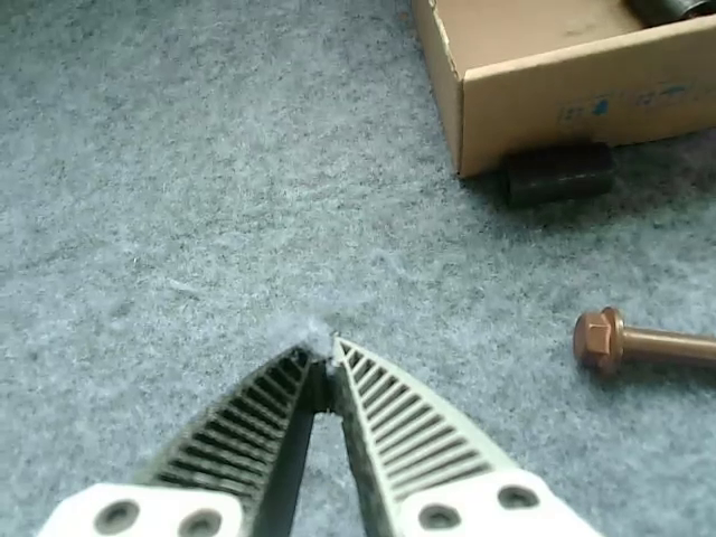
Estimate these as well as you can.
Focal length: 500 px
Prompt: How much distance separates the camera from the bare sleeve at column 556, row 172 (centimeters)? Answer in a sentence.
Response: I'd say 17.2 cm.

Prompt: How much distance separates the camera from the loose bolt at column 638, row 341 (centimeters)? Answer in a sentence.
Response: I'd say 14.8 cm.

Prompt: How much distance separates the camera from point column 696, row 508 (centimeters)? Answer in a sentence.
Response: I'd say 13.8 cm.

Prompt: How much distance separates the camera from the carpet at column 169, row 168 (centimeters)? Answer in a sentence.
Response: I'd say 22.3 cm.

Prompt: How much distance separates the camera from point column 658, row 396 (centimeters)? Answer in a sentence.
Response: I'd say 15.1 cm.

